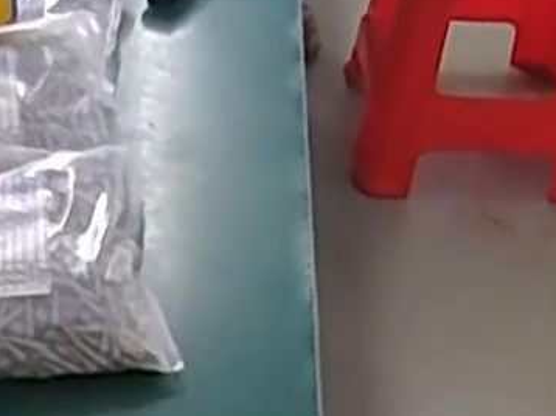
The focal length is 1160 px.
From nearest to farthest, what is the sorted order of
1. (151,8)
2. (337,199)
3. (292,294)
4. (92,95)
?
(292,294) → (92,95) → (151,8) → (337,199)

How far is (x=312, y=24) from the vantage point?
2.02 m

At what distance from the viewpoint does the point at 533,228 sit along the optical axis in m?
1.83

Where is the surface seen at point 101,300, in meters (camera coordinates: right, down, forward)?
(-0.105, 0.055, 0.691)

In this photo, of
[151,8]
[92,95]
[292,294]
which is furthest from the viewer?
[151,8]

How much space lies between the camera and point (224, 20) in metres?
0.97

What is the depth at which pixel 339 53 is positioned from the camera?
205.5 centimetres

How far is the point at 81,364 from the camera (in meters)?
0.68

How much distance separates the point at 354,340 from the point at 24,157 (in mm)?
1127

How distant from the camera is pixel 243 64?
0.92 meters

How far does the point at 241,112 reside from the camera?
87.9cm

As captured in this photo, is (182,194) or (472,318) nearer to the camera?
(182,194)

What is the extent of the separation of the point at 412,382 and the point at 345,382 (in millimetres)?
111

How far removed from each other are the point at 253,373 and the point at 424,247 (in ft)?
3.78

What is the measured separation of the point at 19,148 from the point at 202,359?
19.1 cm

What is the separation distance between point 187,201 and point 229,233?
0.138 ft

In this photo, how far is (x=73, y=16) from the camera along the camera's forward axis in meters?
0.87

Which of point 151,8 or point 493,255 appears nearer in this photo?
point 151,8

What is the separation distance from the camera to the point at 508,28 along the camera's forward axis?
2.04 metres

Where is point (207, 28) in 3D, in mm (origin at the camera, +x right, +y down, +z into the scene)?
(-59, -149, 960)

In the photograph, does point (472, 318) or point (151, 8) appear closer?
point (151, 8)

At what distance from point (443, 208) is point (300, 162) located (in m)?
1.02

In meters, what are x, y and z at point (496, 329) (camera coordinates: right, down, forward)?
(0.346, 0.193, 1.866)
